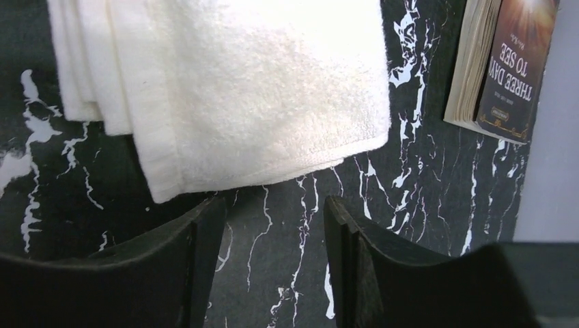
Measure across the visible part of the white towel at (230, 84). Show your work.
Real span: about 12.1 cm
Edges: (128, 103), (385, 57)
Span in the image = sqrt((385 - 128)^2 + (103 - 57)^2) = 261 px
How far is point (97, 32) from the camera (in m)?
0.104
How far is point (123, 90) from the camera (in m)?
0.111
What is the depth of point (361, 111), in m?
0.149
